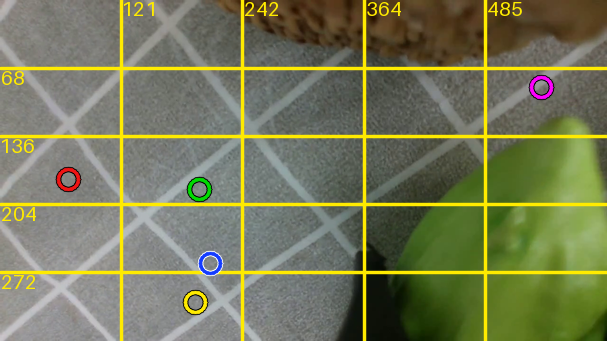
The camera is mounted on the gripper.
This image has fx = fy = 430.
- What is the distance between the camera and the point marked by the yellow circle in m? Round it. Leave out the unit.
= 0.14
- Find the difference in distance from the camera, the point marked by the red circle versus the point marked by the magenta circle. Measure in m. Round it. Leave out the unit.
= 0.03
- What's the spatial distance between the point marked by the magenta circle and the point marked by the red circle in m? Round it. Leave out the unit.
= 0.14
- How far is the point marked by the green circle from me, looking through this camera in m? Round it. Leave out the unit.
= 0.13
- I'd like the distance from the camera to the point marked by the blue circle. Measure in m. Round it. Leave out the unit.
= 0.14
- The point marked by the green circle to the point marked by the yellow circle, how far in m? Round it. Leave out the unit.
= 0.04
